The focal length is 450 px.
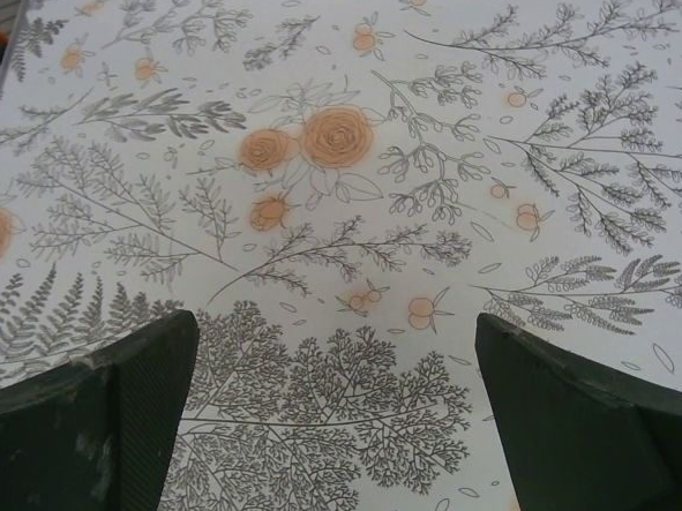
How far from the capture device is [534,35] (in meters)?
0.253

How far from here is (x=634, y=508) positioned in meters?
0.068

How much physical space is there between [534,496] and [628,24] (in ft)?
0.839

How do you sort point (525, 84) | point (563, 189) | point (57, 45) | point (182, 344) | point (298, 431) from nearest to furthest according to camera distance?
point (182, 344) < point (298, 431) < point (563, 189) < point (525, 84) < point (57, 45)

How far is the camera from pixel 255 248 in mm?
234

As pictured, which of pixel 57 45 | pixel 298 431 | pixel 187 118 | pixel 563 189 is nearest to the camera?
pixel 298 431

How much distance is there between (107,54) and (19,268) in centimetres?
15.0

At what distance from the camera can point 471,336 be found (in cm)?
20.5

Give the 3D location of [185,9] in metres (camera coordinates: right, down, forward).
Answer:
(-0.104, -0.163, 0.299)

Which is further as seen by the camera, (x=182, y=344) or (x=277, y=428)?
(x=277, y=428)

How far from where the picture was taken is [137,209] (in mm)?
252

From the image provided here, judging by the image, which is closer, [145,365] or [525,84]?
[145,365]

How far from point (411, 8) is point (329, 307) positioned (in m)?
0.187

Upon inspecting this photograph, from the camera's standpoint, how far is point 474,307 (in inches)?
8.22

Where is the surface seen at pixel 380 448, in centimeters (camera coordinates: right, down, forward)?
(1.7, 8.4, 19.4)

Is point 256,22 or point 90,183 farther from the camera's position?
point 256,22

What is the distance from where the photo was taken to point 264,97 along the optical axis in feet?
0.869

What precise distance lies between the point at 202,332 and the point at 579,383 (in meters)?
0.179

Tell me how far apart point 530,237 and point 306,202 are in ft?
0.368

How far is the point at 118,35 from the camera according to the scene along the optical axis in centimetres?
30.0

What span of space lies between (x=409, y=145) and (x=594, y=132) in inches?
3.64

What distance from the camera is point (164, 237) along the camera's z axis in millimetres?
244

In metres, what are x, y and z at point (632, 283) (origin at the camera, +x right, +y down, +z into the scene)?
(0.130, 0.012, 0.203)
